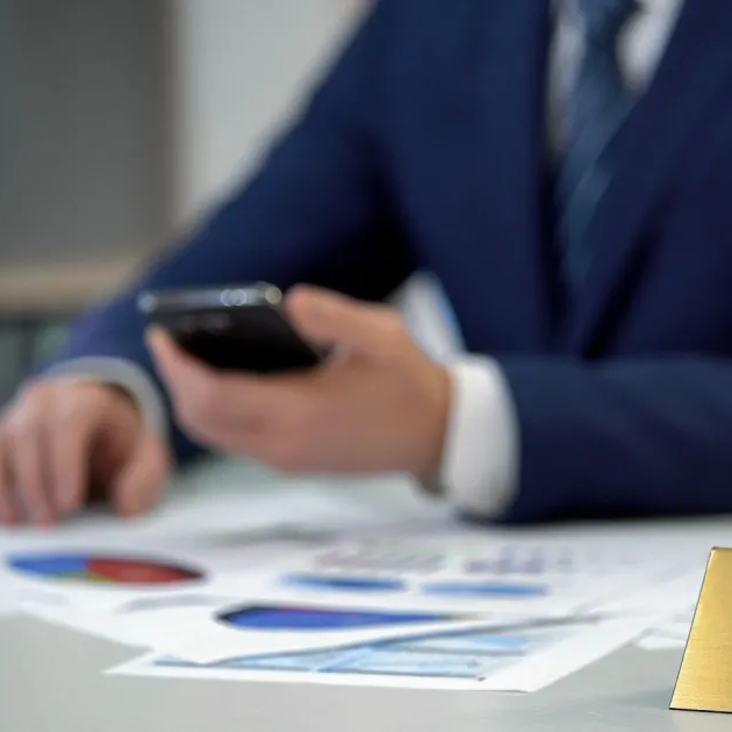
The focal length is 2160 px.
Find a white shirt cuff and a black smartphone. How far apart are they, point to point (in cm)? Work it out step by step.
White shirt cuff: at (480, 439), depth ≈ 105.6 cm
Black smartphone: at (231, 328), depth ≈ 98.2 cm
Offset in the image plane ≈ 12.3 cm
Depth offset = 105.6 - 98.2 = 7.4 cm
Distance = sqrt(offset in the image plane^2 + depth offset^2) = sqrt(12.3^2 + 7.4^2) = 14.4 cm
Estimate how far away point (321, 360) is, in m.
1.033
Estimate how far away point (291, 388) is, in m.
1.026
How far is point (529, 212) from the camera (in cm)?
129.8
